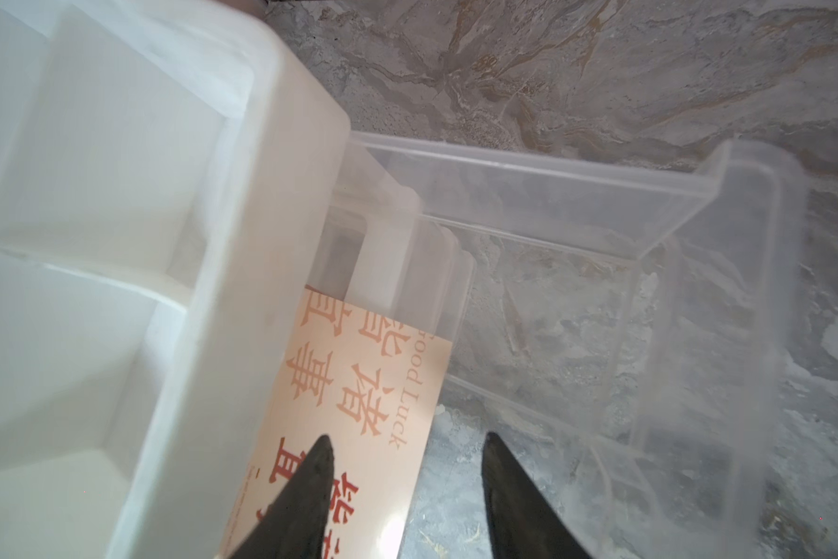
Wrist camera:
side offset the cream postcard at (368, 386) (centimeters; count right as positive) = -2
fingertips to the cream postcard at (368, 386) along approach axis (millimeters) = 44
